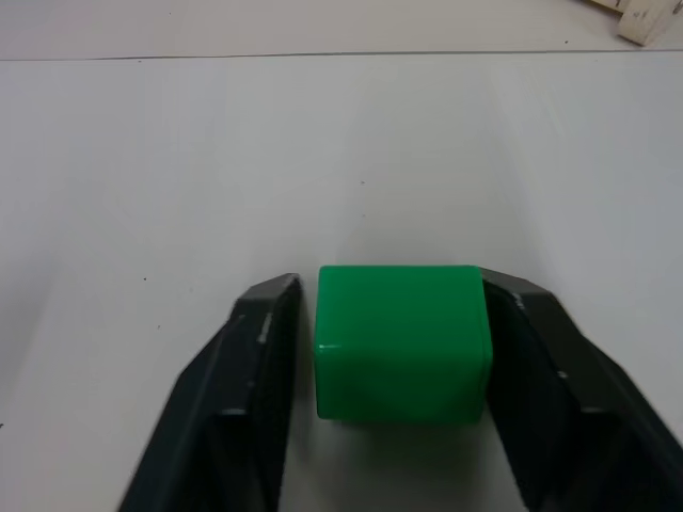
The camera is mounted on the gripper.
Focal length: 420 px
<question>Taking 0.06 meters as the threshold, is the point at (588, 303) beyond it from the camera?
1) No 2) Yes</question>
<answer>2</answer>
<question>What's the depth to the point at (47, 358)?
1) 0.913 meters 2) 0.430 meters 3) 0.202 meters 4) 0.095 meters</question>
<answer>4</answer>
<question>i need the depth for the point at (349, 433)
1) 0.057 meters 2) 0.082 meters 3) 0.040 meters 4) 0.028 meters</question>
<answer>2</answer>
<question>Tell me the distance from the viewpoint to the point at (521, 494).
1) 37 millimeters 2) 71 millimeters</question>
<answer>2</answer>
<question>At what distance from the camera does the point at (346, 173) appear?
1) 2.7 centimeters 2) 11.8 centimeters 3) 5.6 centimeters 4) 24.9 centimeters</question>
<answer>2</answer>
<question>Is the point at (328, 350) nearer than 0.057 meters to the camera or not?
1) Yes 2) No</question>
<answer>2</answer>
